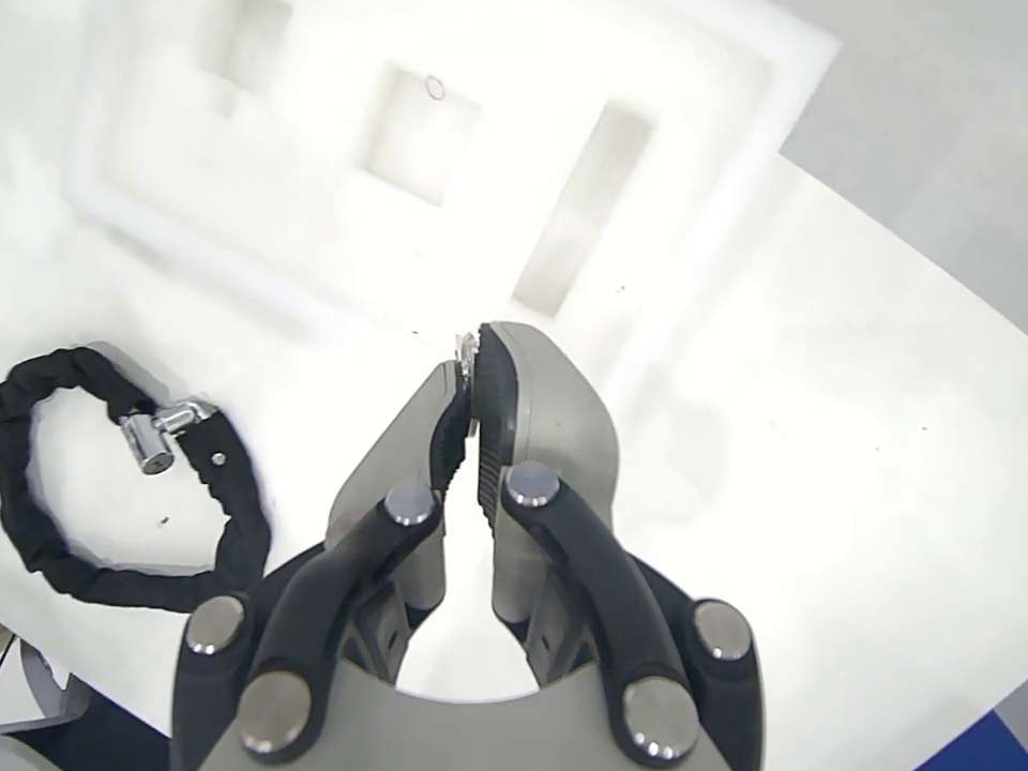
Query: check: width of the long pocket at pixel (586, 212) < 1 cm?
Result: Nope.
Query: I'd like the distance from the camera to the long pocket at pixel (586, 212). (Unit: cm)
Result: 22.9
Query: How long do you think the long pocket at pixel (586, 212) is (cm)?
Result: 9.6
